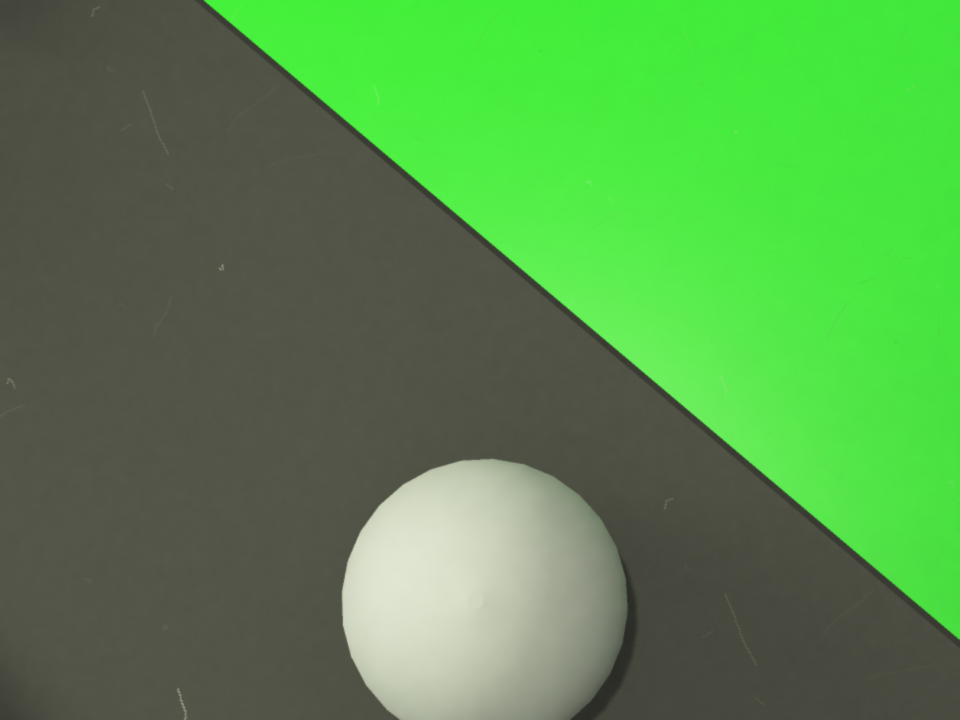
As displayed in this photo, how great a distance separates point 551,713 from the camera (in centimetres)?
38.8

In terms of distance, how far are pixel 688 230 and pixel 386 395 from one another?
0.99 metres

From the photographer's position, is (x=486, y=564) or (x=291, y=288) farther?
(x=291, y=288)

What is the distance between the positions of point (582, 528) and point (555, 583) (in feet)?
0.06

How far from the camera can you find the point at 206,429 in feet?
1.49

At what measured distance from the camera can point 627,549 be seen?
443 millimetres

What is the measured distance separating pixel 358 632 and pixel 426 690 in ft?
0.07

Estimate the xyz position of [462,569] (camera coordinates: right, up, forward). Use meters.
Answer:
(-0.004, -0.046, 0.377)

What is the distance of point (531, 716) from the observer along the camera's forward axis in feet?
1.26

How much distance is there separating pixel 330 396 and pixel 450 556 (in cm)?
8.9

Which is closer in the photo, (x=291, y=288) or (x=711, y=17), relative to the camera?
(x=291, y=288)

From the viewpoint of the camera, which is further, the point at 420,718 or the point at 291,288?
the point at 291,288

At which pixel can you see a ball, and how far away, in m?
(484, 597), 0.375 m

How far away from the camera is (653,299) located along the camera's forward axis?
1.41m

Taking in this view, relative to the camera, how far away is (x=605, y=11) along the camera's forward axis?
4.762 ft

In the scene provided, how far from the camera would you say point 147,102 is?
0.47 m

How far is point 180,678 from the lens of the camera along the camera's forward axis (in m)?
0.45

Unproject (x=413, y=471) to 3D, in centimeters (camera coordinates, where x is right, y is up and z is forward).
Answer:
(-1.8, -2.9, 44.9)
